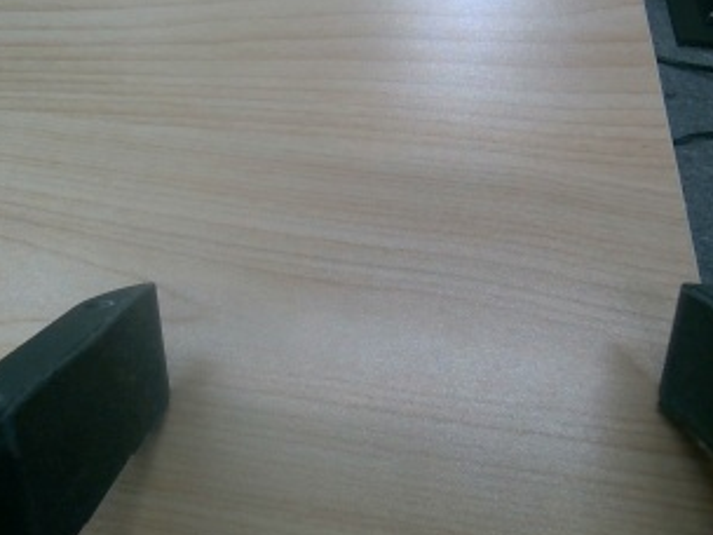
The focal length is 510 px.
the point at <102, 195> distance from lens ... 0.121 m
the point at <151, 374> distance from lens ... 0.080 m
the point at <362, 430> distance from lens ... 0.094 m
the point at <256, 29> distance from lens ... 0.150 m
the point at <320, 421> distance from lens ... 0.095 m
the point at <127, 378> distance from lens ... 0.073 m
